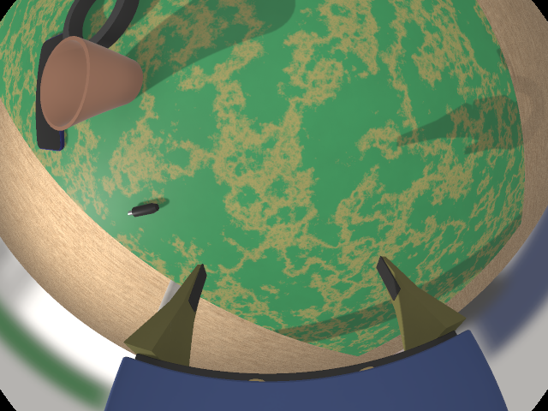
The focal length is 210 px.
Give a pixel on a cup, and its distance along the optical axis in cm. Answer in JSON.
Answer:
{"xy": [102, 82], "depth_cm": 8.7}

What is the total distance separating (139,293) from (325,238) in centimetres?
199.4

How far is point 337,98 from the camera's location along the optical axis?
0.531ft

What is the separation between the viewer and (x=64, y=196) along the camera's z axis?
3.338 ft

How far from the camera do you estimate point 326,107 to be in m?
0.166

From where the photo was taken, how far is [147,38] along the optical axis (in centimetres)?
12.3

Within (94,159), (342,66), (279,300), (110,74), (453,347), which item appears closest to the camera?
(453,347)

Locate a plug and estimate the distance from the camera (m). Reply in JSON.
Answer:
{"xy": [144, 210], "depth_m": 0.196}

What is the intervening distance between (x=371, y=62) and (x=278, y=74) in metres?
0.089

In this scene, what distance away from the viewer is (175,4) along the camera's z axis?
109 millimetres

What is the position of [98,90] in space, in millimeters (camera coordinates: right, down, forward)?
(-118, -77, 86)

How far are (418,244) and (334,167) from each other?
191 millimetres

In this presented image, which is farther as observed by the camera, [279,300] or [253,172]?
[279,300]

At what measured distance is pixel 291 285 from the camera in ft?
0.895

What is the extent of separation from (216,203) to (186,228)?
0.171ft

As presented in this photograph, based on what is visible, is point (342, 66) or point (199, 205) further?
point (199, 205)

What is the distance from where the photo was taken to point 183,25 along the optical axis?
4.79 inches

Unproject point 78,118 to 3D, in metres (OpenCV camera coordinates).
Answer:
(-0.132, -0.059, 0.084)

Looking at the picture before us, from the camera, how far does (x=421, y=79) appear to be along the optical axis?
0.480 ft
